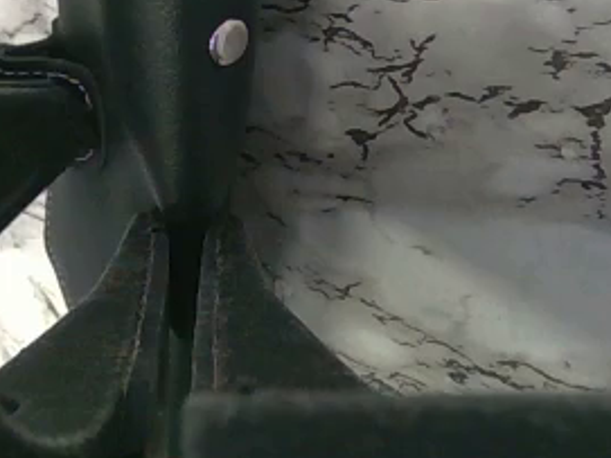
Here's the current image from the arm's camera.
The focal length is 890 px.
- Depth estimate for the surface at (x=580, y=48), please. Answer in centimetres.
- 12.2 cm, roughly.
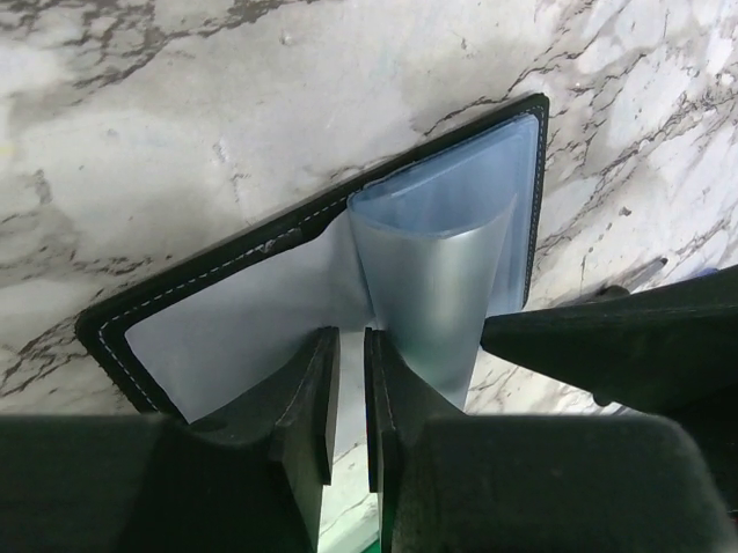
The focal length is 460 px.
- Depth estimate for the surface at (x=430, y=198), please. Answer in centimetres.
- 14.0 cm, roughly.
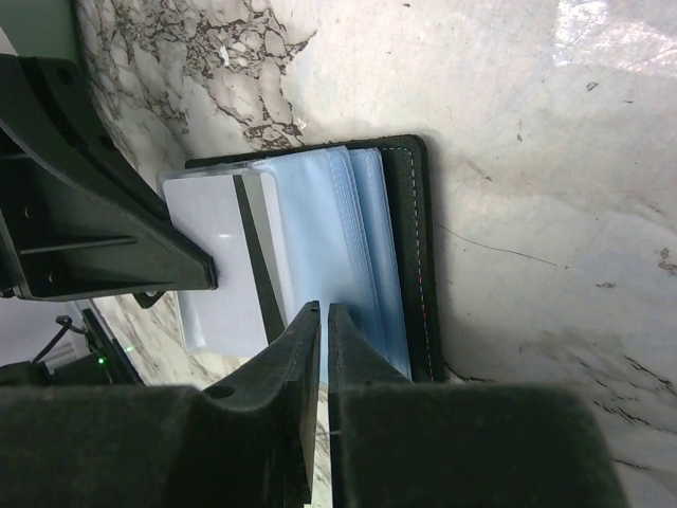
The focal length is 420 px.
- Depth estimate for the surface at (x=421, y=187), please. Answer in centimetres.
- 11.8 cm, roughly.
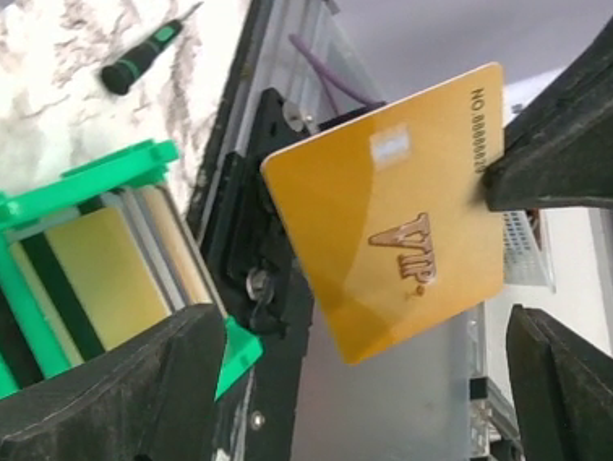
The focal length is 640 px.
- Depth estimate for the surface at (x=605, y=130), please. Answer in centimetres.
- 14.5 cm, roughly.
